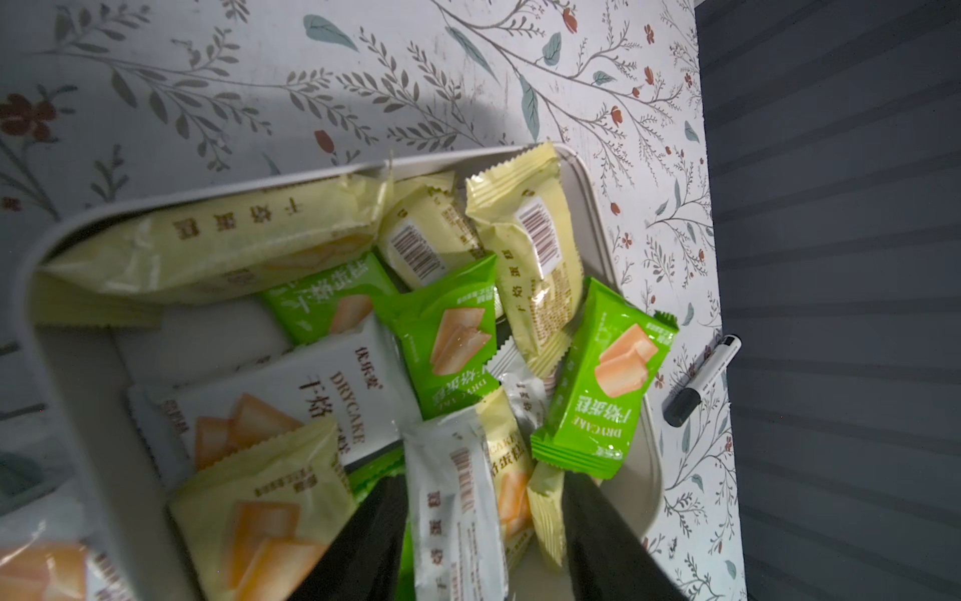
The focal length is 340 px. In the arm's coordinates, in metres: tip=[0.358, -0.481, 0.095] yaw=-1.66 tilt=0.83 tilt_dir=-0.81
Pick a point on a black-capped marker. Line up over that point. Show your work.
Black-capped marker: at (701, 379)
Where the gripper would land: (424, 457)
Offset right in the picture ≈ 0.292 m
Offset up in the picture ≈ 0.006 m
Picture right, in the arm's axes = (cos(yaw), sin(yaw)) = (cos(-1.66), sin(-1.66)) = (-0.089, -0.996)
Picture up, in the arm's axes = (-sin(yaw), cos(yaw)) = (0.996, -0.089)
Move = offset right × picture right + offset up × picture up = 0.292 × (-0.089, -0.996) + 0.006 × (0.996, -0.089) = (-0.020, -0.291) m
New position = tip + move = (0.358, -0.481) + (-0.020, -0.291) = (0.338, -0.772) m
Length of the move = √((-0.020)² + (-0.291)²) = 0.292 m
Lined up before the move (within 0.02 m)? 0.292 ≥ 0.02, so no
